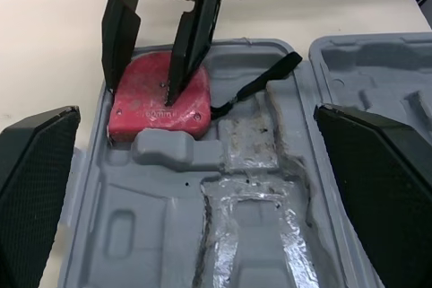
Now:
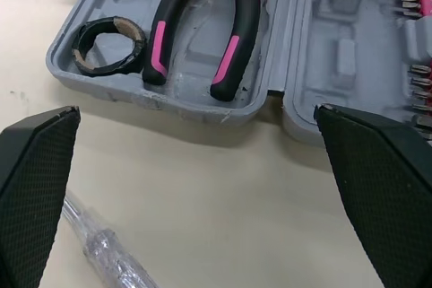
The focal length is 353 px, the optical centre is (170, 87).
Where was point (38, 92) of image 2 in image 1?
out of view
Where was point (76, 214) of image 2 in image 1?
out of view
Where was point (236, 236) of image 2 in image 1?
out of view
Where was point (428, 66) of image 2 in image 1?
out of view
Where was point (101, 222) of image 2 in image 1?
out of view
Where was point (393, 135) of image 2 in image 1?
on the gripper
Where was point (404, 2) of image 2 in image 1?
out of view
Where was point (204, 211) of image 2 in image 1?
out of view
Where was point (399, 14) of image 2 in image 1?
out of view
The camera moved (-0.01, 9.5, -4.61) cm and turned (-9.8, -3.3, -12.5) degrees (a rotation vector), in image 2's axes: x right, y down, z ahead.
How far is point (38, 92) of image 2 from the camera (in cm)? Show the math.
Same point in image 1: out of view, so can't triangulate
Estimated depth: about 22.1 cm
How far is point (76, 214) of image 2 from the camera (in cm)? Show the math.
Same point in image 1: out of view, so can't triangulate
Estimated depth: about 17.7 cm
